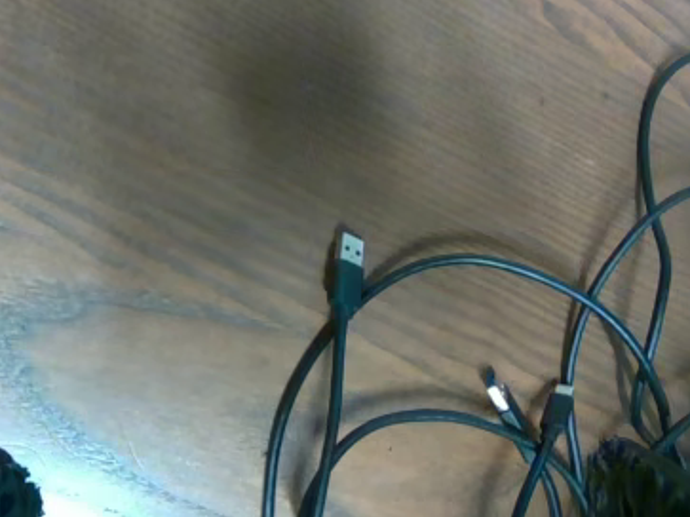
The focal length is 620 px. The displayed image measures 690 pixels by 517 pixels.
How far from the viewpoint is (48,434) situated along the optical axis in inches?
8.28

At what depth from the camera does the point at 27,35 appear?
0.719 ft

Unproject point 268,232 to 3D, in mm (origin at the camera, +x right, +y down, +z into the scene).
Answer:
(-31, -10, 246)

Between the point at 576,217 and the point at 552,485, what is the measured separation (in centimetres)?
12.4

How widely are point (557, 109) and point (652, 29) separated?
3.08 inches

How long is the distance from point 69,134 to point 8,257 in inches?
1.97

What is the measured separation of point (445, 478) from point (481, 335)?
63mm

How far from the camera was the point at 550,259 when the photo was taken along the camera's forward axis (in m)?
0.293

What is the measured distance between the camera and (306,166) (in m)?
0.254

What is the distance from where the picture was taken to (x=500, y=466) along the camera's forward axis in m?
0.274

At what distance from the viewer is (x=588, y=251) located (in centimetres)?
30.1

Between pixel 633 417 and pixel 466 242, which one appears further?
pixel 633 417

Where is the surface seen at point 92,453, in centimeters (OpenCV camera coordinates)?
(-9.1, 7.0, 21.5)

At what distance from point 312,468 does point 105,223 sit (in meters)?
0.124

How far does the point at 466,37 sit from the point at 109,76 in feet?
0.522

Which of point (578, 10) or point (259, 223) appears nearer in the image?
point (259, 223)

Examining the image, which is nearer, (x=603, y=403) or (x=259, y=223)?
(x=259, y=223)

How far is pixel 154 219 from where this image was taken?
230mm

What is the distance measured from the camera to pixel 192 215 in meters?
0.235

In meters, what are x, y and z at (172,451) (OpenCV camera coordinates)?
(-0.065, 0.072, 0.225)

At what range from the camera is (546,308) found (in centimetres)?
29.0

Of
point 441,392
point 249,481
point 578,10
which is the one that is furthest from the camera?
point 578,10

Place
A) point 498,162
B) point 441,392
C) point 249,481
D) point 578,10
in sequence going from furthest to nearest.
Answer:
point 578,10, point 498,162, point 441,392, point 249,481
